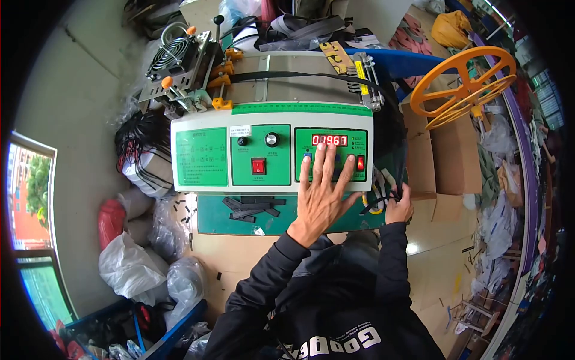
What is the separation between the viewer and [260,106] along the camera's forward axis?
0.306 m

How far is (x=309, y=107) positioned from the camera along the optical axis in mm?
305

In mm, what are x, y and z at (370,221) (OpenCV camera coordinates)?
(215, 97, 453)

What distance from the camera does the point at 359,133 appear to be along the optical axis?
1.017 feet

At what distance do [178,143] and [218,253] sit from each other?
1.108 metres

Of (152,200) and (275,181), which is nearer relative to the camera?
(275,181)

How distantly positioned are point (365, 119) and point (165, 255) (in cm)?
137.5

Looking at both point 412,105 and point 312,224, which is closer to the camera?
point 312,224

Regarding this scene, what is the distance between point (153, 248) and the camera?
0.979 meters

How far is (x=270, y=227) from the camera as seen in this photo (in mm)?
456

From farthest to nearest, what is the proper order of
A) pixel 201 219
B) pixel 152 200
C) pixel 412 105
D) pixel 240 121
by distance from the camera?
pixel 152 200 → pixel 201 219 → pixel 412 105 → pixel 240 121

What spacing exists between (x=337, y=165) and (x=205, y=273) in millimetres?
1193

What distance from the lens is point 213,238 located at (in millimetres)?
1330

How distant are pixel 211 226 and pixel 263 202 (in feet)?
0.517

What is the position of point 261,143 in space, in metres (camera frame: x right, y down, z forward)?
(-0.049, -0.073, 0.317)

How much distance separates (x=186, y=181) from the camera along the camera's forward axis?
1.088 ft

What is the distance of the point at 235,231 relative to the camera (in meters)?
0.454

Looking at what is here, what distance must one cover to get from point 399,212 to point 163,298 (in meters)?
1.357

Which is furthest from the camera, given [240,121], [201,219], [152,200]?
[152,200]

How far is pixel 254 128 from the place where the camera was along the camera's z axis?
0.311m

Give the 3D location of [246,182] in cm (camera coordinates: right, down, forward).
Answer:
(-8.0, -0.5, 33.2)

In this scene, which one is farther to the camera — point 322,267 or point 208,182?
point 322,267

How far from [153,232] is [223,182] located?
1.088 metres
